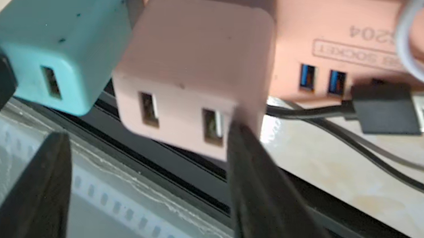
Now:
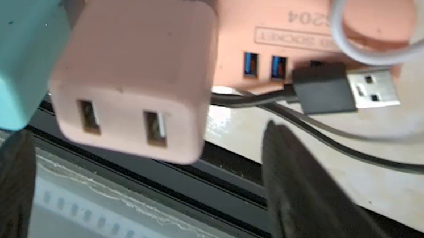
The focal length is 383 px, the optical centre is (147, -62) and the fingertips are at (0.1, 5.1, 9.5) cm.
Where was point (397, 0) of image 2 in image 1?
out of view
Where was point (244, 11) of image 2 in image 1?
[303, 21]
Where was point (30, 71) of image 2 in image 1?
[93, 62]
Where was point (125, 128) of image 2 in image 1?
[183, 124]
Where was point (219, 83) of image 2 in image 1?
[273, 93]
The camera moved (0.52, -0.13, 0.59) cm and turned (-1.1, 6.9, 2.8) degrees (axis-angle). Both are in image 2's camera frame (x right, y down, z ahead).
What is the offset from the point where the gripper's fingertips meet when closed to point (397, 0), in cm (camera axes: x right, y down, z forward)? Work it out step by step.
In image 1: out of view, so can't triangulate
Depth by eye ~ 11.5 cm
Right of the camera = (x - centre x) * depth / focal length = (397 - 147) * 11.5 / 383 = 7.5 cm
Down from the camera = (y - centre y) * depth / focal length = (0 - (-62)) * 11.5 / 383 = 1.9 cm
From the fingertips = (right, down, depth) - fingertips = (7.5, 1.9, 11.5) - (0.1, 5.1, 9.5) = (7.4, -3.2, 2.0) cm
Between the fingers? no
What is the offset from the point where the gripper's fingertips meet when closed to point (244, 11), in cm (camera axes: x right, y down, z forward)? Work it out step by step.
In image 1: (303, 21)
Lens distortion: small
Corrected for the turn = (303, 21) rotated by (1.1, -6.9, -2.8) degrees = (255, 4)
Shift in x = 255 - 244 = 11 px
Pixels from centre = 255 - 147 = 108 px
Depth = (focal length * move right - pixels from centre * move ahead) / shift = (383 * 0.52 - 108 * 0.59) / 11 = (199.16 - 63.72) / 11 = 135.44 / 11 = 12.3 cm
Right of the camera = (x - centre x) * depth / focal length = (244 - 147) * 12.3 / 383 = 3.1 cm
Down from the camera = (y - centre y) * depth / focal length = (11 - (-62)) * 12.3 / 383 = 2.3 cm
From the fingertips = (right, down, depth) - fingertips = (3.1, 2.3, 12.3) - (0.1, 5.1, 9.5) = (3.0, -2.8, 2.8) cm
Between the fingers? no
